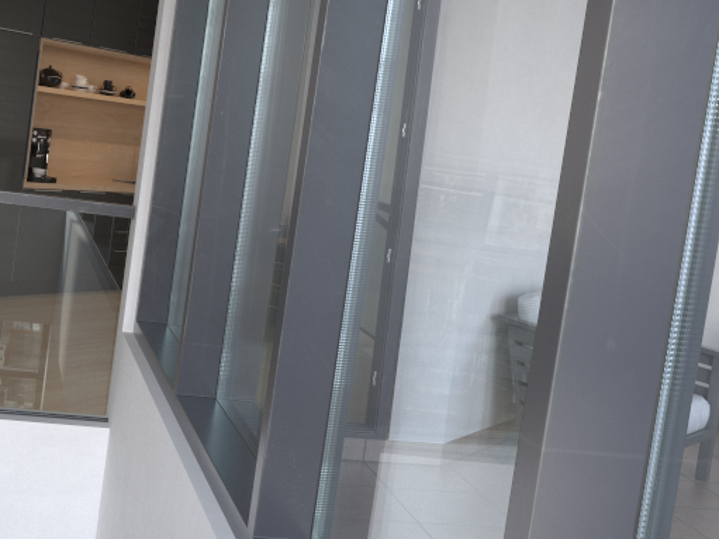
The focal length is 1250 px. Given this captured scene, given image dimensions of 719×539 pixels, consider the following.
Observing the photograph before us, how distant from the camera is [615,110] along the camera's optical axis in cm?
131

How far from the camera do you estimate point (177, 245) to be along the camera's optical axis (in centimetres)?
491

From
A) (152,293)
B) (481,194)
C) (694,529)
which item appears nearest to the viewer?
(694,529)

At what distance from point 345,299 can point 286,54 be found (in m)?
1.05

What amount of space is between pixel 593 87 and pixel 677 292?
0.24 m

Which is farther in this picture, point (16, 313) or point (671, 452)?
point (16, 313)

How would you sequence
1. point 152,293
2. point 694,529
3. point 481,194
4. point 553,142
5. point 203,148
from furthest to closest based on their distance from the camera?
point 152,293 > point 203,148 > point 481,194 > point 553,142 > point 694,529

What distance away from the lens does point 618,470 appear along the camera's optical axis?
4.50ft

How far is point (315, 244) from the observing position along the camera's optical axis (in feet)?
8.28

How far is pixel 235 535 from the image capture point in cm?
274

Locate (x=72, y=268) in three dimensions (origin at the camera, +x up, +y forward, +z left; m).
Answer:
(0.01, 4.98, 1.16)

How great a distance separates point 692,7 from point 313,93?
1.26 meters

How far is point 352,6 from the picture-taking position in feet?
8.12

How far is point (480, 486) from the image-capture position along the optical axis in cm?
181

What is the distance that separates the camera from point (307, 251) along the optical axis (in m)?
2.52

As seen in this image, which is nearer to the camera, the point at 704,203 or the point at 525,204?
the point at 704,203

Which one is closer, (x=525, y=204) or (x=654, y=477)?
(x=654, y=477)

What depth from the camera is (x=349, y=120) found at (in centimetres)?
251

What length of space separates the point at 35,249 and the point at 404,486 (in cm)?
317

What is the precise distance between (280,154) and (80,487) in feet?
7.48

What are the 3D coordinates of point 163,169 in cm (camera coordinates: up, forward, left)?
(39, 487, 77)

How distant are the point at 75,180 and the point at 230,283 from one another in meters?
6.37

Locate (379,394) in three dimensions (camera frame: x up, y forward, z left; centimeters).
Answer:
(-23, 229, -3)
